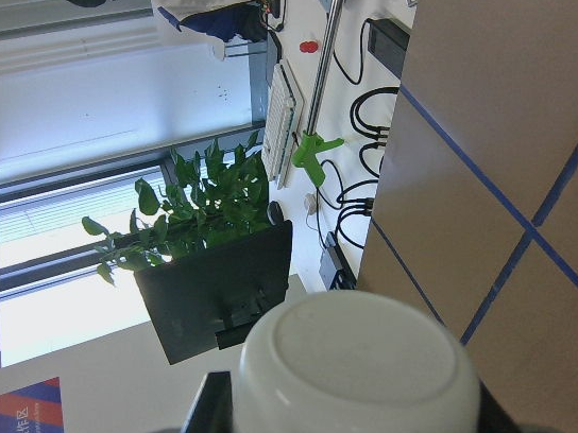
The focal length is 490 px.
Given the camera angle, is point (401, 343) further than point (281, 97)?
No

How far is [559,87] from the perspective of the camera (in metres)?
0.375

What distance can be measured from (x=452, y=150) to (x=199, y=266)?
0.584m

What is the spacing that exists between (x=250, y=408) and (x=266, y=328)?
0.020m

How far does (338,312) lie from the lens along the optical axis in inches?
5.18

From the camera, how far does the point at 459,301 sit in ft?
1.956

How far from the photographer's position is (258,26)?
154.0 cm

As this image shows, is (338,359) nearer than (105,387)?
Yes

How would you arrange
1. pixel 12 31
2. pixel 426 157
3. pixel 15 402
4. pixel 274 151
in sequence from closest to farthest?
pixel 426 157 < pixel 274 151 < pixel 15 402 < pixel 12 31

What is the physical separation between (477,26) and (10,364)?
301.3cm

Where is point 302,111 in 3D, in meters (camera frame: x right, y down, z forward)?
(0.031, -0.241, 1.137)

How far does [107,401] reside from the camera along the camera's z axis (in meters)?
2.385

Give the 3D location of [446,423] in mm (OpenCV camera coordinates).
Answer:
(33, 44, 103)

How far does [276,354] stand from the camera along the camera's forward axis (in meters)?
0.115

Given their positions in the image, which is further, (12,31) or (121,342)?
(12,31)

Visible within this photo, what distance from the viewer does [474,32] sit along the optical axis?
445 mm

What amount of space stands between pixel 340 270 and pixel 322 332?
1.011 metres

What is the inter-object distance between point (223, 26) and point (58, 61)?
222.3 centimetres

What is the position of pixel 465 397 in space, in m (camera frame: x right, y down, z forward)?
(0.039, 0.040, 0.109)

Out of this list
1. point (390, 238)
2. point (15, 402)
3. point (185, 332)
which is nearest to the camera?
point (390, 238)

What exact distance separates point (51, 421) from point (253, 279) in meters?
1.812

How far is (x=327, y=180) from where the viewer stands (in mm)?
1114

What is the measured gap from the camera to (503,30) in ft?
1.352
